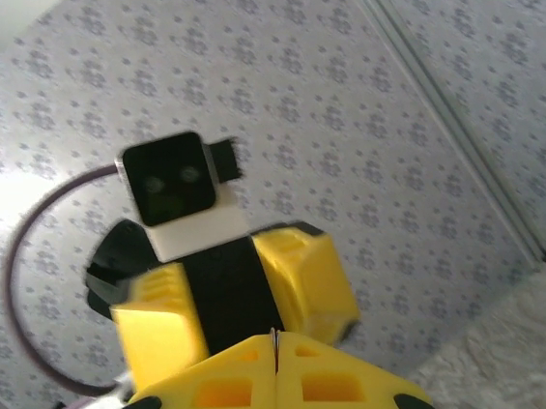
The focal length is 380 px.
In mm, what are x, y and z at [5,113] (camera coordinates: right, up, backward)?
(-460, 156, -643)

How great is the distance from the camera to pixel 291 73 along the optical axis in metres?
0.697

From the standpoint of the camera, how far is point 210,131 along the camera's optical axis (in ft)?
2.268

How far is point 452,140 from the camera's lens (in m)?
0.744

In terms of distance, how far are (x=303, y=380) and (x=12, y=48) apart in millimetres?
776

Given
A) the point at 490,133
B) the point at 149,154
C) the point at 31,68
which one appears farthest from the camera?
the point at 490,133

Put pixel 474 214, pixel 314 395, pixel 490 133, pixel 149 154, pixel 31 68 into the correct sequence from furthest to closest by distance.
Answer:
pixel 474 214 > pixel 490 133 > pixel 31 68 > pixel 149 154 > pixel 314 395

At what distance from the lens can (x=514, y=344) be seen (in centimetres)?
64.3

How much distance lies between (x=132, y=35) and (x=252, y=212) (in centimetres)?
37.6

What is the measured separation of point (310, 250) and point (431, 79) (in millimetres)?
687

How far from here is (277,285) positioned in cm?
14.2

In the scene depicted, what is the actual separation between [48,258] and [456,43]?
79.3 centimetres

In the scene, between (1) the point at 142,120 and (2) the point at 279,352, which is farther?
(1) the point at 142,120

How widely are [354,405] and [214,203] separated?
0.482 ft

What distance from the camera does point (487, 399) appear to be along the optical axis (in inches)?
23.46

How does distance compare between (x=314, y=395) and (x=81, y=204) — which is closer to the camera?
(x=314, y=395)

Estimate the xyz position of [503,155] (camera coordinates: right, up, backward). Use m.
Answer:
(0.429, 0.091, -0.697)

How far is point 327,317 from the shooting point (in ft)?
0.395

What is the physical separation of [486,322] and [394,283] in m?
0.182

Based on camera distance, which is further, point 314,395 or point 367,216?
point 367,216

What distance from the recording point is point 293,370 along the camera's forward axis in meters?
0.072

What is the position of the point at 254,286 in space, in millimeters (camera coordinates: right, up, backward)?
(-9, -41, -187)

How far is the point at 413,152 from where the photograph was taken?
74.4 centimetres
